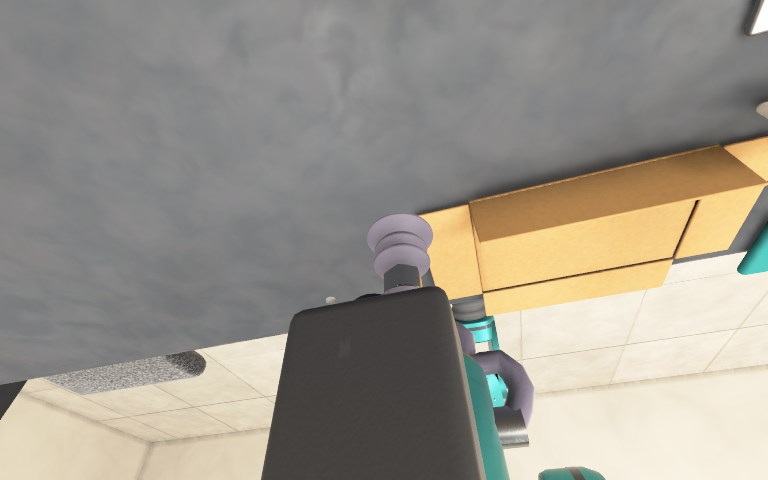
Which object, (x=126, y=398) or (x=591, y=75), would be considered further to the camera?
(x=126, y=398)

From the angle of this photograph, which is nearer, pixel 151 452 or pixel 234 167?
pixel 234 167

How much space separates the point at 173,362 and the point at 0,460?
2438 mm

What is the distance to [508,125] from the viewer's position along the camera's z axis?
0.272 m

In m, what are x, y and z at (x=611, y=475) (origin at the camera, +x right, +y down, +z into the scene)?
(1.415, 1.465, 2.229)

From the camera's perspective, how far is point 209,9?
0.214 meters

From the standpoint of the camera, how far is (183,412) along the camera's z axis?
277.7 centimetres

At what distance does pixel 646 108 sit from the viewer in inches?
10.43

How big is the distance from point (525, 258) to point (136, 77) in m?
0.366

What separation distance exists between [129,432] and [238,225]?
3807mm

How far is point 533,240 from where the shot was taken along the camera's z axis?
357mm

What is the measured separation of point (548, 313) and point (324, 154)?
1.900 metres

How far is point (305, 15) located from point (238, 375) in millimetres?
2517

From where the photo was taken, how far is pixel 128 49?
0.751ft

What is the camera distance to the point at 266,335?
48.5cm

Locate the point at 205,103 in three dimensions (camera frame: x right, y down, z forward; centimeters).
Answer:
(-12.7, -9.7, 25.5)

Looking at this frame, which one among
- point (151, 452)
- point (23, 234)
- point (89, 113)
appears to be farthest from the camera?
point (151, 452)

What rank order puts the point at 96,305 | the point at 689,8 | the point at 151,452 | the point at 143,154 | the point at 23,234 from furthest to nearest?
the point at 151,452, the point at 96,305, the point at 23,234, the point at 143,154, the point at 689,8

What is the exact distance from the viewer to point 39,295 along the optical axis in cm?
41.0

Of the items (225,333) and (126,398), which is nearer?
(225,333)

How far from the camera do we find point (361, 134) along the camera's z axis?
0.275 meters

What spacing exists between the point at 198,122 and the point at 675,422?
3.146 meters

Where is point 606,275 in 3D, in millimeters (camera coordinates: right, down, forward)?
(245, 39, 395)
